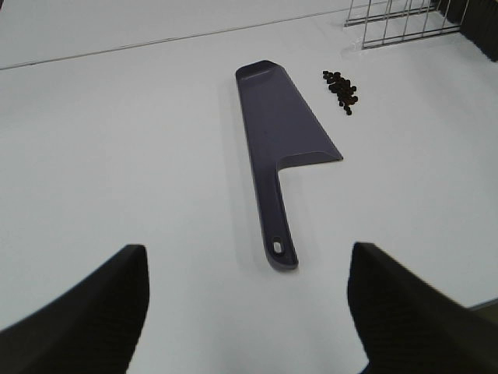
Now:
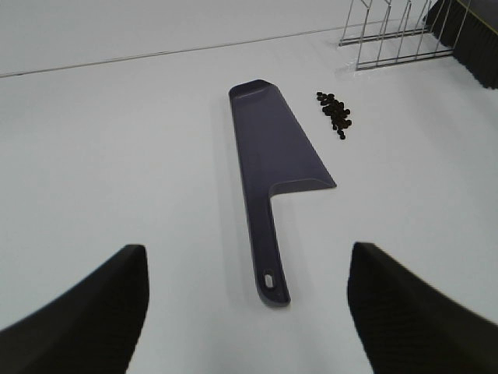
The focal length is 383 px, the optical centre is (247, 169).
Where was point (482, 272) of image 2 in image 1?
[490, 236]
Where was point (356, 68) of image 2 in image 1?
[362, 46]
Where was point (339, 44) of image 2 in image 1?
[345, 24]
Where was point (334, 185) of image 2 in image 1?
[340, 158]
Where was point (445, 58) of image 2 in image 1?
[452, 34]
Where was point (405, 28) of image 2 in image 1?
[410, 7]
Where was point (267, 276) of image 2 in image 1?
[275, 243]
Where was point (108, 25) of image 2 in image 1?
[117, 15]
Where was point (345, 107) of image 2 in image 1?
[352, 84]
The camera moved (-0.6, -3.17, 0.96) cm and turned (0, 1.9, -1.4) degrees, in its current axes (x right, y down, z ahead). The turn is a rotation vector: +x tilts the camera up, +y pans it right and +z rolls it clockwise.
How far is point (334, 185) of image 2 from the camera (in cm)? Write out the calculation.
In image 1: (340, 158)
Lens distortion: small
With the camera's turn undone = (340, 158) rotated by (0, -1.9, 1.4) degrees = (327, 160)
Disparity in y = 160 - 185 = -25 px
Pixels from centre = 160 - 169 = -9 px
Depth = (focal length · move down - pixels from centre · move ahead) / disparity = (383 · (-3.17) - (-9) · 0.96) / (-25) = (-1214.11 - (-8.64)) / (-25) = -1205.47 / (-25) = 48.2 cm
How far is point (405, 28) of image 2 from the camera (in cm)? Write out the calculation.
In image 1: (410, 7)
Lens distortion: small
With the camera's turn undone = (410, 7) rotated by (0, -1.9, 1.4) degrees = (399, 13)
Disparity in y = 13 - 28 = -15 px
Pixels from centre = 13 - 169 = -156 px
Depth = (focal length · move down - pixels from centre · move ahead) / disparity = (383 · (-3.17) - (-156) · 0.96) / (-15) = (-1214.11 - (-149.76)) / (-15) = -1064.35 / (-15) = 71.0 cm
